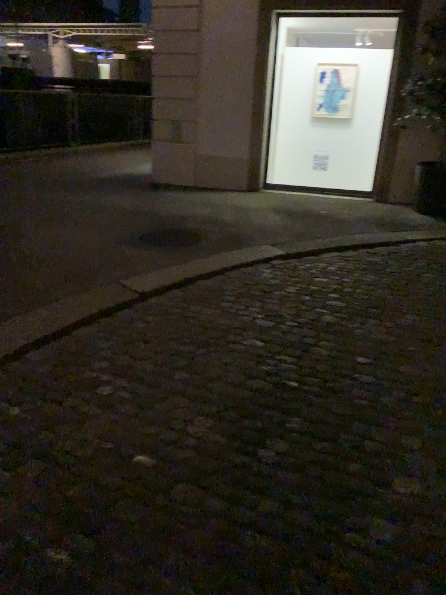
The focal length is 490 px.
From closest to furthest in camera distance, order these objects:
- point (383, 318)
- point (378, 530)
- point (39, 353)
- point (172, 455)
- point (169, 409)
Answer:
point (378, 530) < point (172, 455) < point (169, 409) < point (39, 353) < point (383, 318)

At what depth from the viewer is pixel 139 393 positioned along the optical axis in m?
2.38

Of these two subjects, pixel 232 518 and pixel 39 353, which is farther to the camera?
pixel 39 353

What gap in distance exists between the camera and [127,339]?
2898 millimetres

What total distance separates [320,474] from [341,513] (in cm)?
20

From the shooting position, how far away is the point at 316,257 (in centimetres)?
433

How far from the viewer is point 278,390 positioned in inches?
94.3

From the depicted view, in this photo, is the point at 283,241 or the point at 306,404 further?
the point at 283,241

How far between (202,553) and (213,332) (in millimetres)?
1555

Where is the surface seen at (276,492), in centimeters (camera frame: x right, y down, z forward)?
(19, 72, 176)

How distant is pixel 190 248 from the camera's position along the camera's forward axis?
14.5 feet

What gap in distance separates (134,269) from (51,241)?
3.12 feet

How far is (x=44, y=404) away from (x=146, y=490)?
30.6 inches

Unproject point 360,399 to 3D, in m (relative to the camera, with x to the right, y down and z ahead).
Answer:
(0.65, 0.51, 2.31)

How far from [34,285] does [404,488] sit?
2.69 meters

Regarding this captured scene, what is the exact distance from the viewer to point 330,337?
2.92 metres

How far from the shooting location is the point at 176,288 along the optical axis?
3646 millimetres

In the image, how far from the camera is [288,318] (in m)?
3.16

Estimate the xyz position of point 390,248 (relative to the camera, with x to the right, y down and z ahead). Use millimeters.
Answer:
(1572, -395, 4613)

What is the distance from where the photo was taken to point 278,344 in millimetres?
2840

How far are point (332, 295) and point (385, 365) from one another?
981mm

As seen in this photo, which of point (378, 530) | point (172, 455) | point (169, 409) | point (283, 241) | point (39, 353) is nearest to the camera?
point (378, 530)
